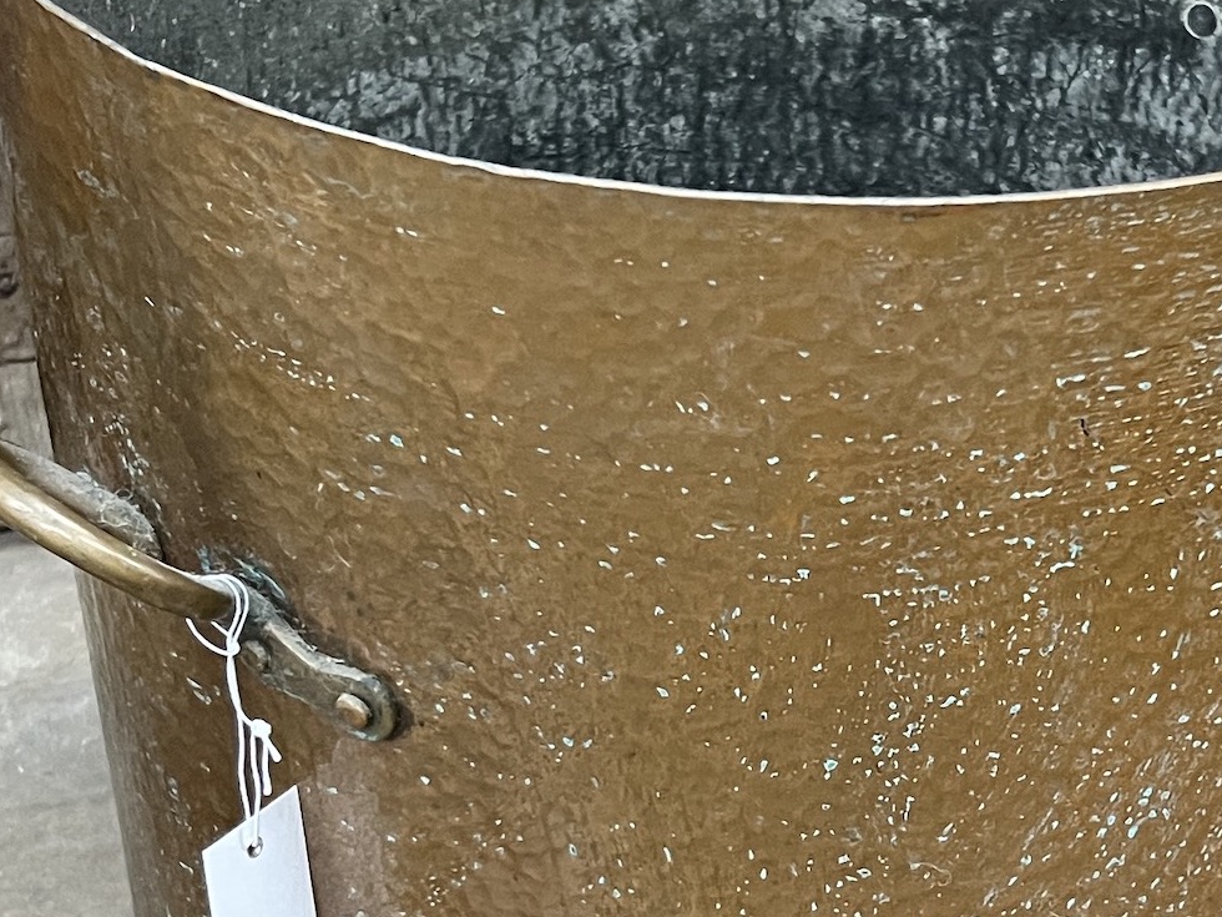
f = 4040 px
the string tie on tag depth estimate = 43.7 inches
